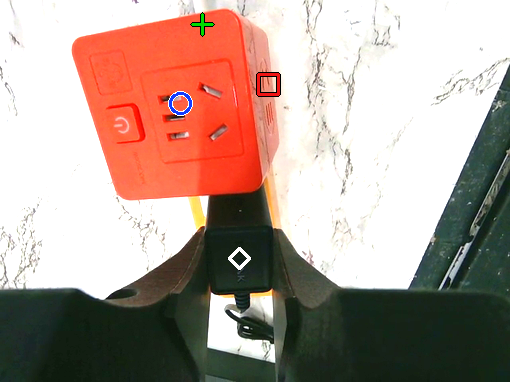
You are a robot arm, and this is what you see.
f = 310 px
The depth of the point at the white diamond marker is twelve centimetres.
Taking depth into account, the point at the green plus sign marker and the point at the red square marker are five centimetres apart.
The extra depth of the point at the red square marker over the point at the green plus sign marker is four centimetres.
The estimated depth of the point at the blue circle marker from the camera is ten centimetres.
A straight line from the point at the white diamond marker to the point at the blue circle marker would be six centimetres long.
